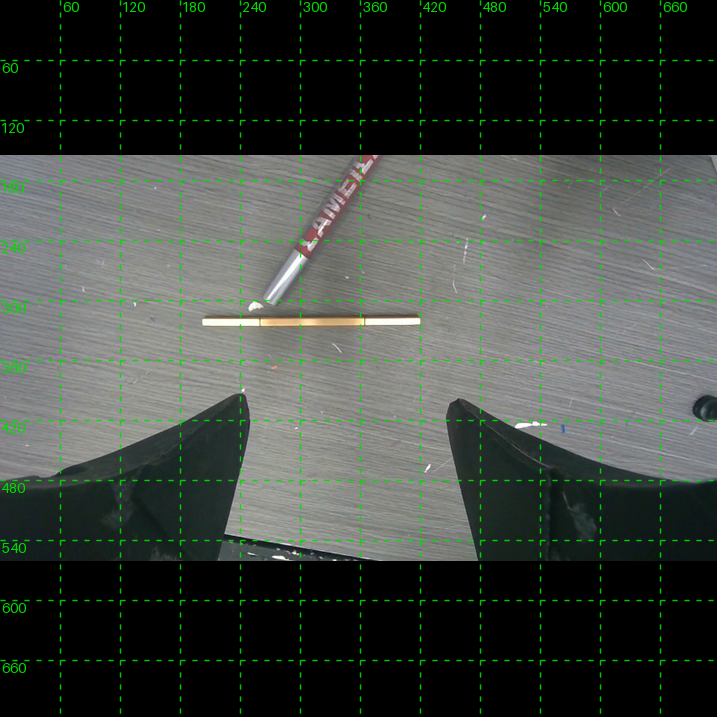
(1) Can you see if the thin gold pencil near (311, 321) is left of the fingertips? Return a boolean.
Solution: True
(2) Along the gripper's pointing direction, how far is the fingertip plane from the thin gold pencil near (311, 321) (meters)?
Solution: 0.105 m.
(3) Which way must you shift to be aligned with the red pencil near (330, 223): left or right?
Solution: Left.
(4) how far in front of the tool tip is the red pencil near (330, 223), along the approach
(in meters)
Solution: 0.139 m.
